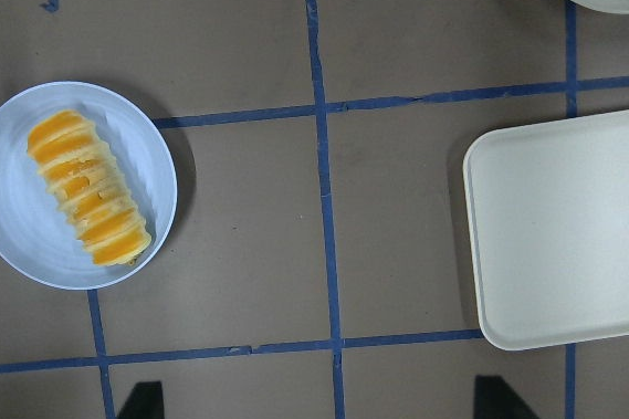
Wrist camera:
The camera sees the plate at (21, 221) at a depth of 517 millimeters.
In gripper coordinates, the vertical delta from the gripper's pointing axis to the plate at (21, 221) is 1 millimeter up.
To center on the plate at (21, 221), the arm must translate left.
